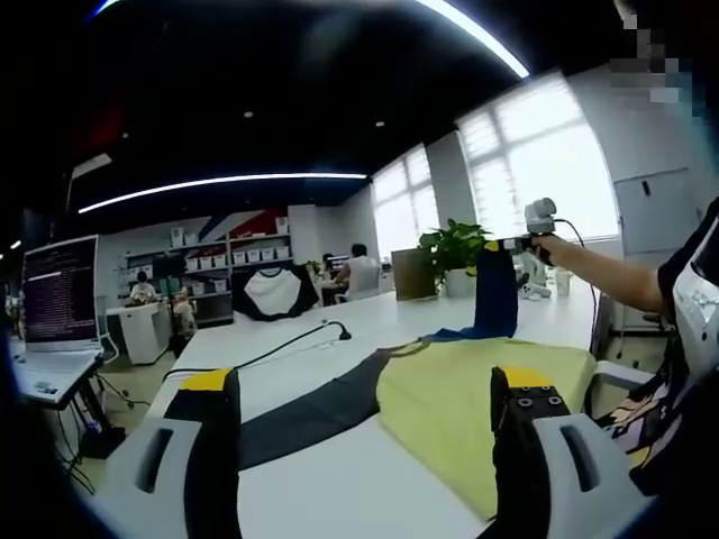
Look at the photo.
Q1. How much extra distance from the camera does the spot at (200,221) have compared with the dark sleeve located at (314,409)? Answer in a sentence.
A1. The gap is 4.03m.

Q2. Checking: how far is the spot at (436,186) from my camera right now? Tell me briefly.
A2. 3.13m, roughly.

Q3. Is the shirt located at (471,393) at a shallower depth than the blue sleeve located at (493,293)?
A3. Yes

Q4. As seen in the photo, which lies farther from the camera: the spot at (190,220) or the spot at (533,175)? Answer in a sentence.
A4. The spot at (190,220) is the farther one.

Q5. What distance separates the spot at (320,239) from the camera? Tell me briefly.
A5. Somewhere near 5.50m.

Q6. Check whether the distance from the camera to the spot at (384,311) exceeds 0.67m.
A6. Yes

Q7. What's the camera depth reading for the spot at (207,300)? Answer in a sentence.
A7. The camera is 4.12m from the spot at (207,300).

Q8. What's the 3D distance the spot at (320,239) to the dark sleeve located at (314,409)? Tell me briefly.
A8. About 5.35m.

